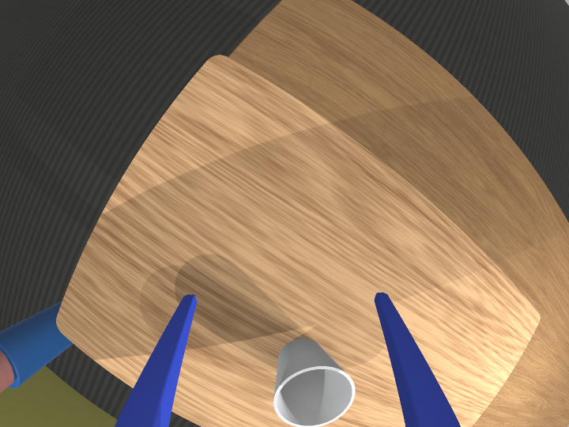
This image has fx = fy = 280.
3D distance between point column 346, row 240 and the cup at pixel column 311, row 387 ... 16.8 cm
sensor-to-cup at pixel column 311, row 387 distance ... 26.4 cm
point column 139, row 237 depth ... 26.9 cm
